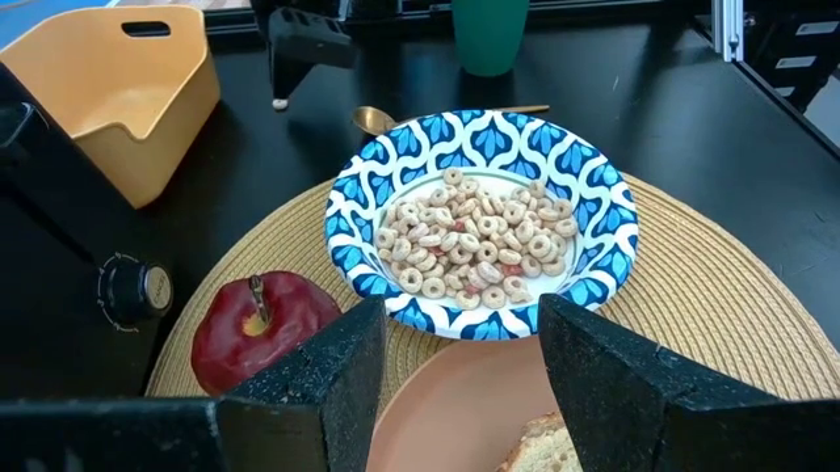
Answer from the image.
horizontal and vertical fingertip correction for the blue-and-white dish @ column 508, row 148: 51 millimeters right; 12 millimeters up
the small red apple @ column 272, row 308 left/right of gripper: left
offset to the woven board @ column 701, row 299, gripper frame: 155 millimeters right; 64 millimeters down; 129 millimeters forward
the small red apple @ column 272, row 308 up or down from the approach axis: down
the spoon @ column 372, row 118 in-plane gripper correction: 57 millimeters left; 28 millimeters up
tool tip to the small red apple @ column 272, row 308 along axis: 57 millimeters
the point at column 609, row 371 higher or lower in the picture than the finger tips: lower
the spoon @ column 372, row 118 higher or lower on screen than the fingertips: higher
